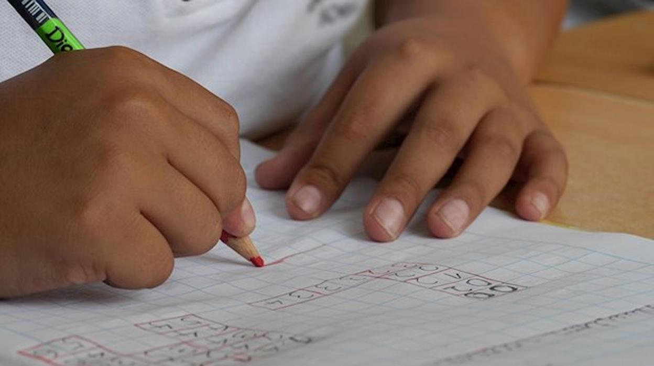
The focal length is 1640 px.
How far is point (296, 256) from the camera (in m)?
0.43
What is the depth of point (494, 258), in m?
0.43
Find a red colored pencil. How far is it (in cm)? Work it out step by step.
Pixel: (243, 247)
Edge pixels: (222, 232), (263, 262)
Size in the image = √((263 − 222)² + (262 − 232)²) = 51 px
Actual size ≈ 1.3 cm
Depth = focal length × actual size ÷ size in the image = 1640 × 1.3 ÷ 51 = 41.8 cm
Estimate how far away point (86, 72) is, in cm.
40.1
